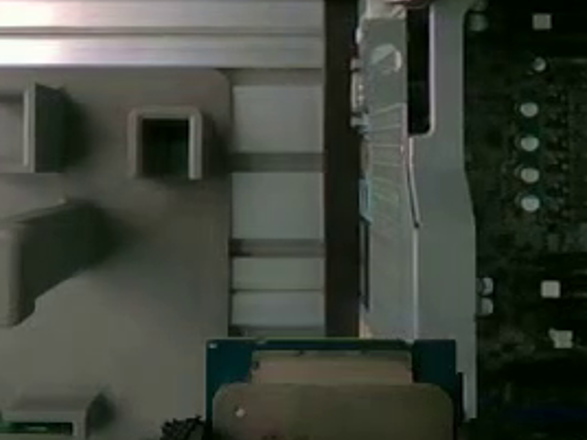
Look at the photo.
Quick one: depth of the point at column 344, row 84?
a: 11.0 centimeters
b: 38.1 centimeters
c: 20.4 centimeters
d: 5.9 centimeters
b

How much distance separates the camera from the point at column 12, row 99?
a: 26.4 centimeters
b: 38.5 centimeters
b

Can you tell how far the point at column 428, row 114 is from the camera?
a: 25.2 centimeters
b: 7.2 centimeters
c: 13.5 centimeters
a

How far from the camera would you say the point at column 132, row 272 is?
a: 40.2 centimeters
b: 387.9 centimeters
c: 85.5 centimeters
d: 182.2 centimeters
a

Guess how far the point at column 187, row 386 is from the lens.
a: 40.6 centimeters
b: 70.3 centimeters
a

